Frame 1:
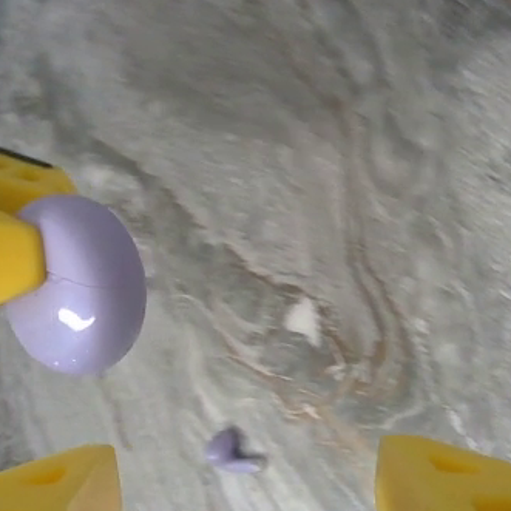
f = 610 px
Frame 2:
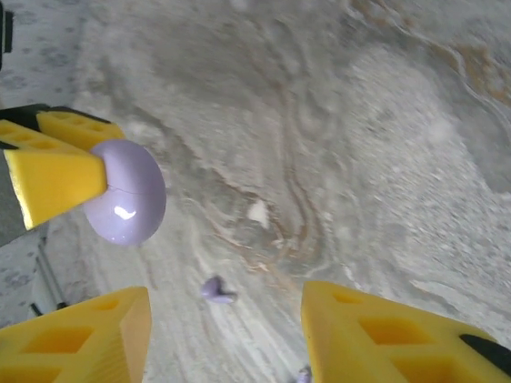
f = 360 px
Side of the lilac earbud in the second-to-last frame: left.
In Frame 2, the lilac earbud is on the left.
